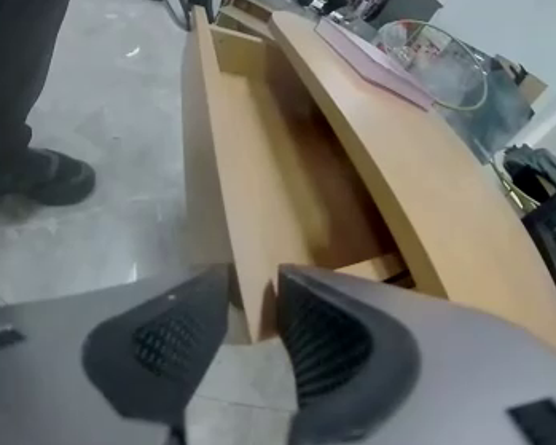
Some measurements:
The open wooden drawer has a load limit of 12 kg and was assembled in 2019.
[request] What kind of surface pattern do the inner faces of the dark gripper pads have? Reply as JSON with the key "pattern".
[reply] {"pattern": "textured grid"}
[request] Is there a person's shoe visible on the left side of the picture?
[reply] Yes, a dark one.
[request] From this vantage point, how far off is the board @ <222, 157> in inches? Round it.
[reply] about 5 inches
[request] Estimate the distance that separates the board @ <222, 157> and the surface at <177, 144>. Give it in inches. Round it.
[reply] about 24 inches
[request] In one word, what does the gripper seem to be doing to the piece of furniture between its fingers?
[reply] Gripping
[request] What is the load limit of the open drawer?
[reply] The open drawer has a load limit of 12 kg.
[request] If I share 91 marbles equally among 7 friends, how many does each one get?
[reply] Each friend gets 13 marbles.
